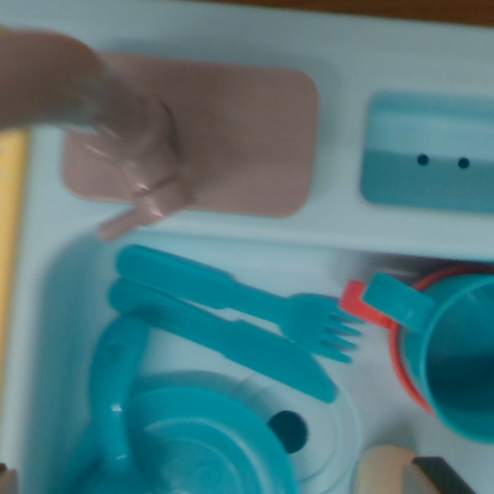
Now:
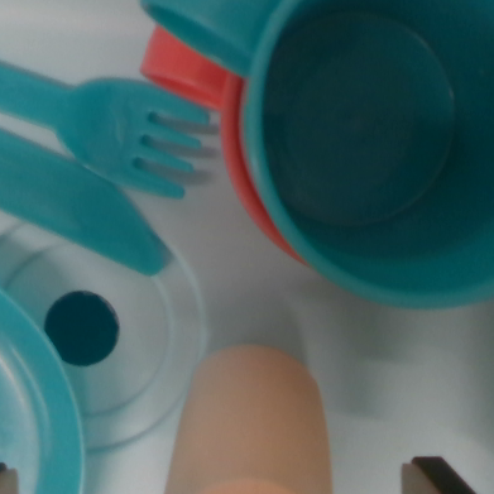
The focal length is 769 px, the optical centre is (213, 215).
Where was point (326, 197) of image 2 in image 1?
[434, 368]
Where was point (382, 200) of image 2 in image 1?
[464, 370]
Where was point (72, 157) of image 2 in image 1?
[285, 337]
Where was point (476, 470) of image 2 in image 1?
out of view
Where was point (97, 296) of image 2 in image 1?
[296, 413]
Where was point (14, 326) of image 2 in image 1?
[257, 434]
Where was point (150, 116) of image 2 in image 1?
[330, 316]
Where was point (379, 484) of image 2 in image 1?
out of view
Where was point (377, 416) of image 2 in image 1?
hidden
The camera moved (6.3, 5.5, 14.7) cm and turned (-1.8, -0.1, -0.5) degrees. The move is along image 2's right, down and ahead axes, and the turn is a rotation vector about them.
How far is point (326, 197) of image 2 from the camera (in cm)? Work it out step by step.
Match in image 1: (434, 368)
Lens distortion: small
Without the rotation = (434, 368) rotated by (1.8, 0.1, 0.5) degrees = (433, 345)
Parallax in y = 345 − 197 = 148 px
Pixels from centre = 345 − 215 = 130 px
Depth = (focal length × move down − pixels from centre × move ahead) ÷ parallax = (769 × 5.5 − 130 × 14.7) ÷ 148 = (4229.5 − 1911) ÷ 148 = 2318.5 ÷ 148 = 15.7 cm
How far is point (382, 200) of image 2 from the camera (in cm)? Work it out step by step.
Match in image 1: (464, 370)
Lens distortion: small
Without the rotation = (464, 370) rotated by (1.8, 0.1, 0.5) degrees = (463, 347)
Parallax in y = 347 − 200 = 147 px
Pixels from centre = 347 − 215 = 132 px
Depth = (focal length × move down − pixels from centre × move ahead) ÷ parallax = (769 × 5.5 − 132 × 14.7) ÷ 147 = (4229.5 − 1940.4) ÷ 147 = 2289.1 ÷ 147 = 15.6 cm
